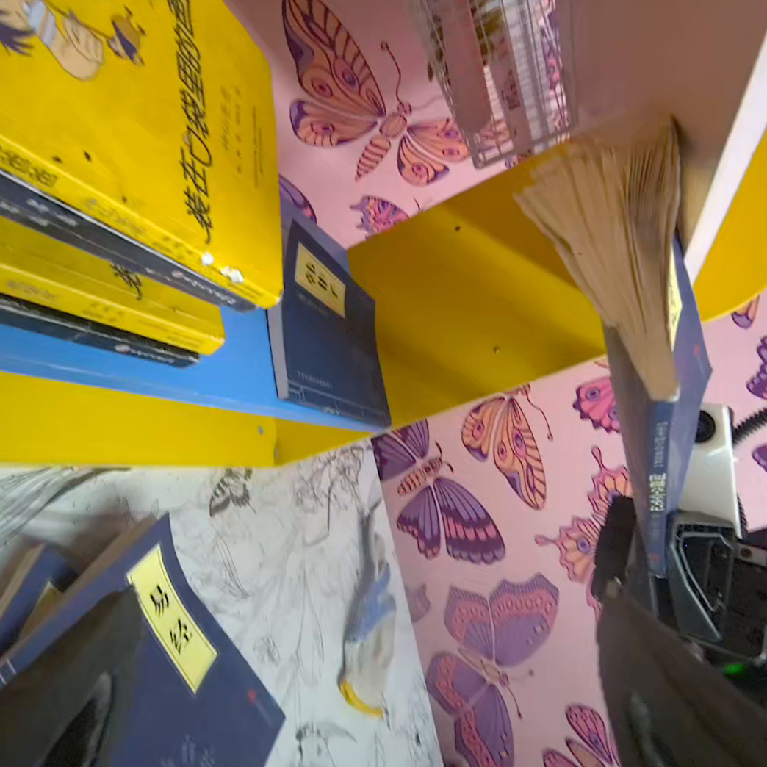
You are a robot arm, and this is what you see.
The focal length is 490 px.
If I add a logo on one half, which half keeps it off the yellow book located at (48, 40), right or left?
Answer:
right
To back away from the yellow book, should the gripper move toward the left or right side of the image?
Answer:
right
